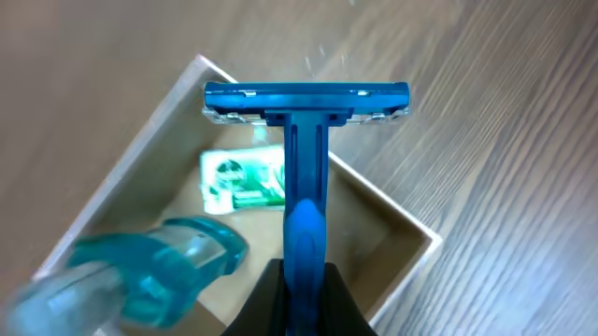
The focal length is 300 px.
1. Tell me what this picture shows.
A blue razor is held by dark gripper fingers over an open box containing a green-and-white packet, with a blurry teal-and-clear item at the lower left and a wood-grain surface beneath.
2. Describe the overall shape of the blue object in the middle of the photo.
Like a letter T
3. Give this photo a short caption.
Blue razor held above an open box
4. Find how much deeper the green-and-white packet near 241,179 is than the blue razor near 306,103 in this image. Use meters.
0.185m behind.
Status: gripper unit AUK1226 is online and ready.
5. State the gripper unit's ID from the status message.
The gripper unit's ID is AUK1226.
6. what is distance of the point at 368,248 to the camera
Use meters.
0.275m or so.
